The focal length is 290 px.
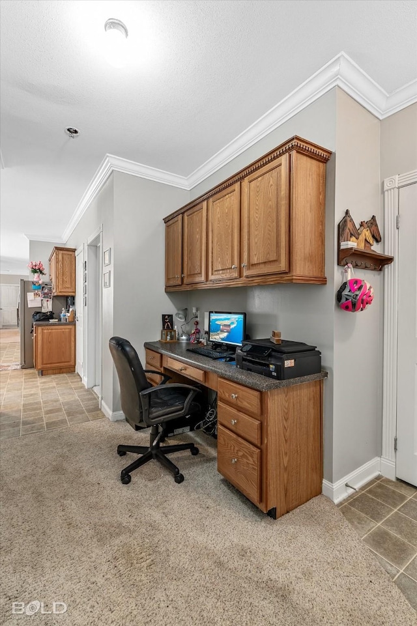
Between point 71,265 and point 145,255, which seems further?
point 71,265

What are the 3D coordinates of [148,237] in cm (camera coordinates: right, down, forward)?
(-70, -87, 330)

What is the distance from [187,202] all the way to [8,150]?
6.35 feet

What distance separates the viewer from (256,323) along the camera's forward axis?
8.08 feet

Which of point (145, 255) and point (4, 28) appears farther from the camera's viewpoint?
point (145, 255)

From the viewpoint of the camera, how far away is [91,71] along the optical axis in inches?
74.5

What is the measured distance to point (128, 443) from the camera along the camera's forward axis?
264 cm

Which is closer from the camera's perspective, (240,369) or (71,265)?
(240,369)

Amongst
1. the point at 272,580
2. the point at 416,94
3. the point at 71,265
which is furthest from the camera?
the point at 71,265

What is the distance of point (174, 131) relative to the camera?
257 cm

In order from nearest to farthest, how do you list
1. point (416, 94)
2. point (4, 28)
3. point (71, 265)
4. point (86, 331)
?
point (4, 28), point (416, 94), point (86, 331), point (71, 265)

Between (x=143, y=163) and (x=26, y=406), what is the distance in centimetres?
325

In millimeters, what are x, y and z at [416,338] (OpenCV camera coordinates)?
(1434, 176, 1973)

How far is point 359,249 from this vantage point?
1.82m

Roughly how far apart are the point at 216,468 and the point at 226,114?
111 inches

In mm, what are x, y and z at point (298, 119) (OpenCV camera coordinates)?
(659, -1423, 2100)

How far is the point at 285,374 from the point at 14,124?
303 cm

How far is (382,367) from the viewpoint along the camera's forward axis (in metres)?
2.14

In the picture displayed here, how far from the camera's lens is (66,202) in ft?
14.8

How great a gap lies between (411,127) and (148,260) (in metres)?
2.56

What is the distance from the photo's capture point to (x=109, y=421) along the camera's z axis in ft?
10.2

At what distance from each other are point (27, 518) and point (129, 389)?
0.92 meters

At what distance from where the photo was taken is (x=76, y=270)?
206 inches
